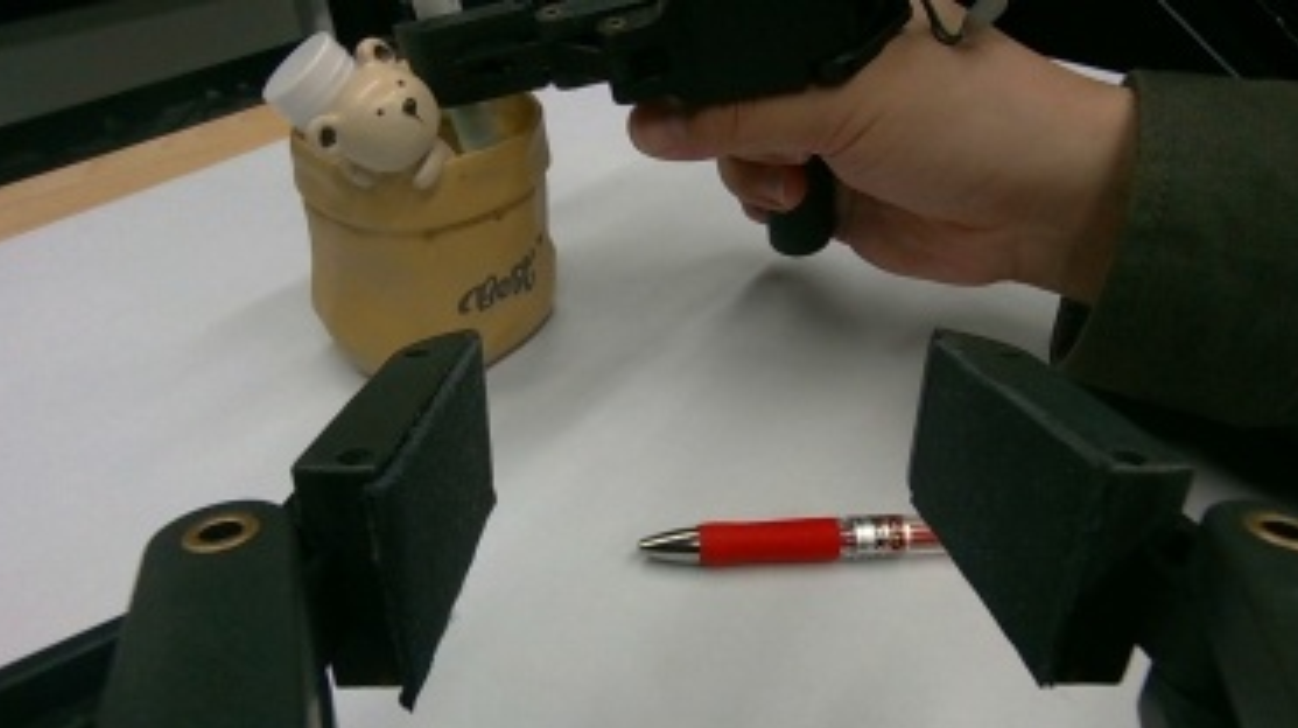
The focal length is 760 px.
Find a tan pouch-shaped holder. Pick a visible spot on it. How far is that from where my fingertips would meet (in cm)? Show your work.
Where the fingertips would meet: at (717, 434), depth ≈ 11.2 cm
Tan pouch-shaped holder: at (432, 257), depth ≈ 22.5 cm
Ahead = object depth - fingertip depth = 22.5 - 11.2 = 11.3 cm
Right of the fingertips ≈ -7.5 cm
Down from the fingertips ≈ -5.1 cm
Distance = √(ahead² + right² + down²) = √(11.3² + (-7.5)² + (-5.1)²) = 14.5 cm
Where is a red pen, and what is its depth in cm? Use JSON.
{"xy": [823, 537], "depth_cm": 20.8}
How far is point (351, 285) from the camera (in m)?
0.235
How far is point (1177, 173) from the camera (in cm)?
19.7
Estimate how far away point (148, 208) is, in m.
0.343
